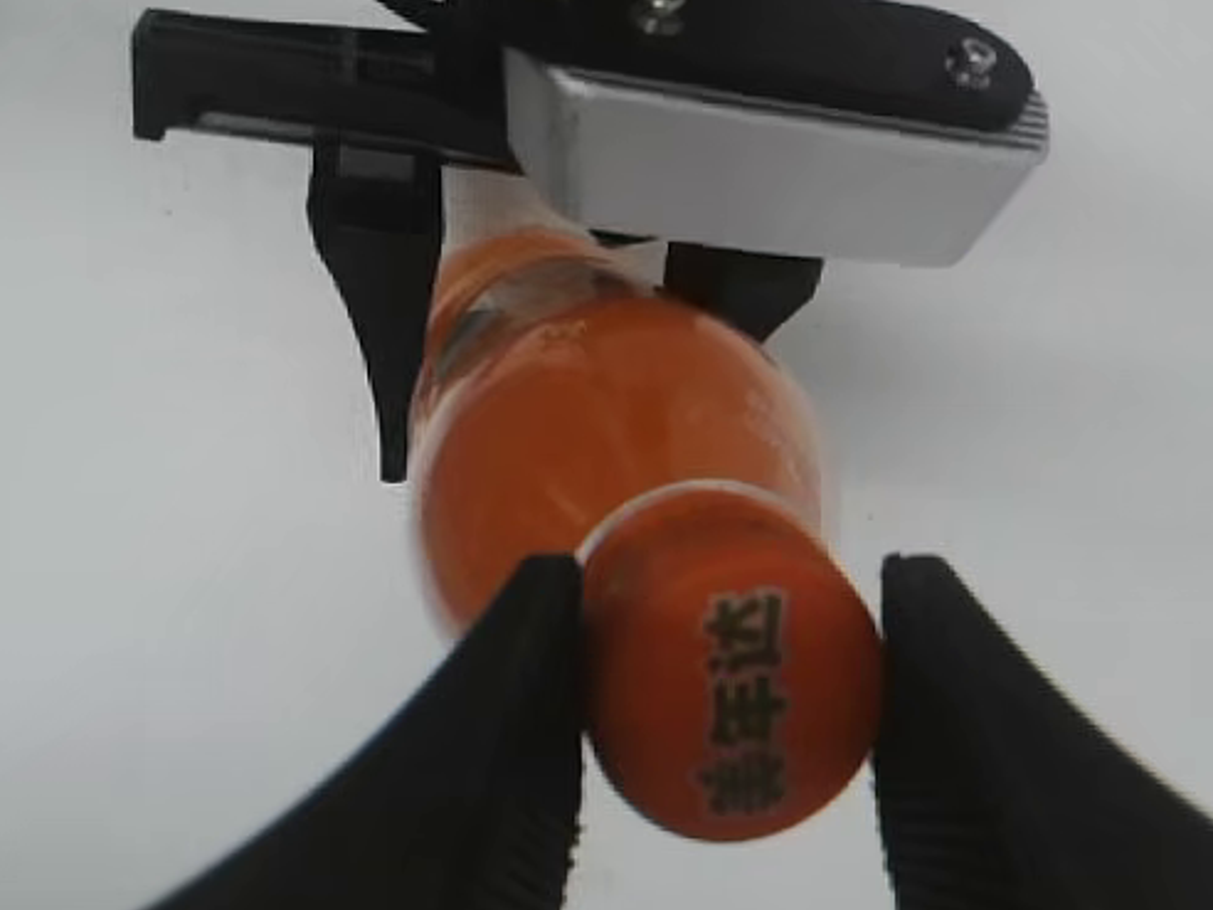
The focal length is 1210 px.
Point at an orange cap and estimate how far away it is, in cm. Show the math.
Location: (733, 644)
Opposite edges: (729, 490), (741, 840)
Apparent size = √((741 - 729)² + (840 - 490)²) = 350 px
Actual size ≈ 3.2 cm
Depth = focal length × actual size / apparent size = 1210 × 3.2 / 350 = 11.1 cm
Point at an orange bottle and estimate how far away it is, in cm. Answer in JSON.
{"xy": [760, 694], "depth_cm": 10.9}
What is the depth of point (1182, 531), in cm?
42.3
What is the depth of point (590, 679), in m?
0.111
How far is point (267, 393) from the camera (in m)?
0.322
